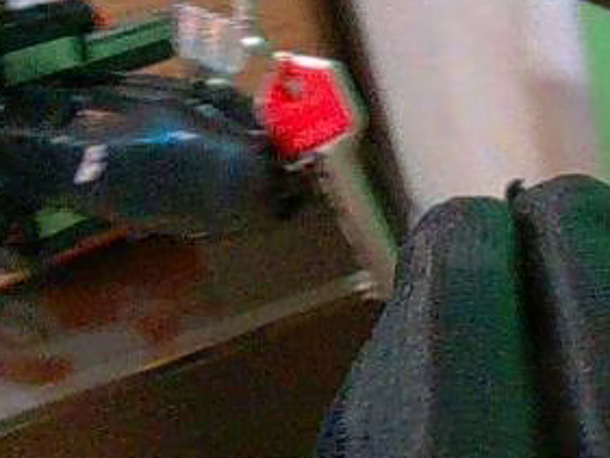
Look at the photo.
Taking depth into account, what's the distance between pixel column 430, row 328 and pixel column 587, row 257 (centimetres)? 1.7 cm.
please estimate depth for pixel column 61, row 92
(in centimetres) 19.4 cm.
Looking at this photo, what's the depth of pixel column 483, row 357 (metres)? 0.065 m.
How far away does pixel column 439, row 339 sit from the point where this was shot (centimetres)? 6.6 cm.
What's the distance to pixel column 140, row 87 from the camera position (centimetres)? 18.6 cm.
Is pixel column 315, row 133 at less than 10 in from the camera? Yes.
